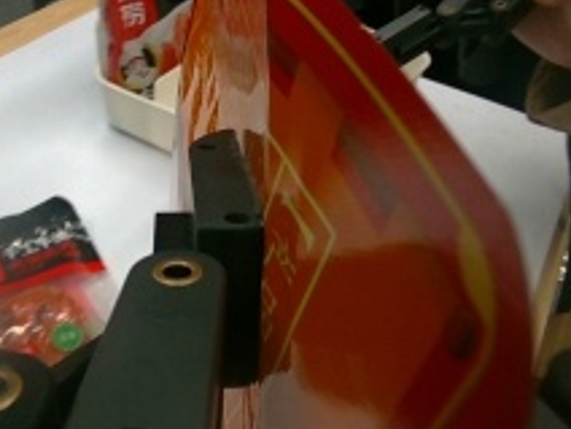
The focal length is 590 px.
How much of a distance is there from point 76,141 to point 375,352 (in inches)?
17.58

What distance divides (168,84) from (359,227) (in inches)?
15.67

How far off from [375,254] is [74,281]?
32.2cm

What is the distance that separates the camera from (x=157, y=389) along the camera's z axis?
0.06 m

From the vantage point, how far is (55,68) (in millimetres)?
540

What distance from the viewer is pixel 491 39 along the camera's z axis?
0.29 metres

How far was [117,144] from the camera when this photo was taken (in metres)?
0.47

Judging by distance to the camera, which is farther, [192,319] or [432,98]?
[432,98]

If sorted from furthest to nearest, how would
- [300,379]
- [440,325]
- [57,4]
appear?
[57,4]
[300,379]
[440,325]

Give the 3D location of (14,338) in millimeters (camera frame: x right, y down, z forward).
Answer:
(-148, 68, 304)

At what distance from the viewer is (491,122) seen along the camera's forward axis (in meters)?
0.57

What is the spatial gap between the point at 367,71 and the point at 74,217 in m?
0.36

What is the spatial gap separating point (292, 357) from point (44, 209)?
34.5 centimetres

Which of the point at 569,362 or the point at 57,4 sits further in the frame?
the point at 57,4

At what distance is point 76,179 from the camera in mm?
434

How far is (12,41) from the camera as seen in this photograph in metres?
0.57

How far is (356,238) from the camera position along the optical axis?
6.9 cm

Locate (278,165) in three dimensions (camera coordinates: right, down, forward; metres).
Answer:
(-0.001, -0.007, 0.087)

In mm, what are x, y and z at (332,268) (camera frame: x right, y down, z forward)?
(5, 7, 73)

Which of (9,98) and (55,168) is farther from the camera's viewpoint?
(9,98)

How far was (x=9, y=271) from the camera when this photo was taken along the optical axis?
0.35 m

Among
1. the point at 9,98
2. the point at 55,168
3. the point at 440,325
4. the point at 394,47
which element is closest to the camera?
the point at 440,325
